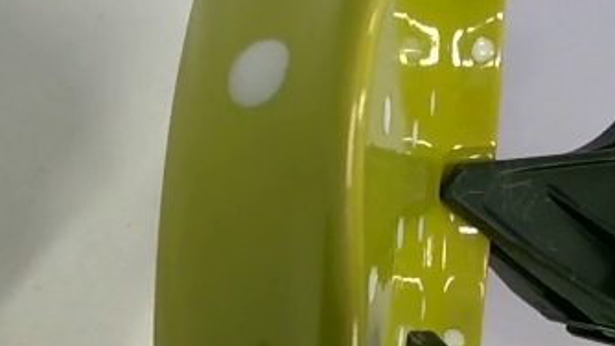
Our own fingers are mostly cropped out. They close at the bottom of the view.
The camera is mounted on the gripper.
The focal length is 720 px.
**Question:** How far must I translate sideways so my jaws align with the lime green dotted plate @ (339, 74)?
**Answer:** 0.004 meters to the right

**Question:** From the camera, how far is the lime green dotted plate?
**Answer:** 0.071 meters

